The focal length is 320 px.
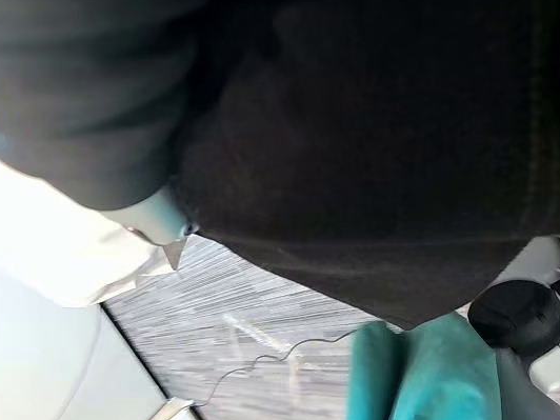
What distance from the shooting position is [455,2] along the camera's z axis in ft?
0.234

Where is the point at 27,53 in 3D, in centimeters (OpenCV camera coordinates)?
(-4.2, -2.6, 5.0)

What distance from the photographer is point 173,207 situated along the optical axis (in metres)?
0.095

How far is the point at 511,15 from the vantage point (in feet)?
0.223

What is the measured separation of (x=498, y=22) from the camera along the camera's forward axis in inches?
2.79

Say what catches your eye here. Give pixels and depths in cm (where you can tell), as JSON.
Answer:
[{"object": "teal cloth", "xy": [430, 384]}, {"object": "black cloth", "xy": [387, 153], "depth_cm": 8.7}]

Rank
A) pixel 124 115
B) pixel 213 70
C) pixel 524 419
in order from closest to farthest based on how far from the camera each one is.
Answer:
pixel 124 115 → pixel 213 70 → pixel 524 419

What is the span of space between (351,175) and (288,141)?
2.0cm

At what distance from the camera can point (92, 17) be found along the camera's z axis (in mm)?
48

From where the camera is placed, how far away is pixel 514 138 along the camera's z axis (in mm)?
79

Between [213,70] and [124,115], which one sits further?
[213,70]

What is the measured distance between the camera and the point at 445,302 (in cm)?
11.3

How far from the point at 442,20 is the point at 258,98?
0.047m

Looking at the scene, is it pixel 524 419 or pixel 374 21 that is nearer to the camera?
pixel 374 21

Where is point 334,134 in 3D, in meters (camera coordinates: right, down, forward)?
(0.015, -0.021, 0.088)

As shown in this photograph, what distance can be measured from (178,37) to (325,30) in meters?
0.039

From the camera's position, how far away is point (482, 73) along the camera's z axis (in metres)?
0.075

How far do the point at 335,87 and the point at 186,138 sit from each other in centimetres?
4.8
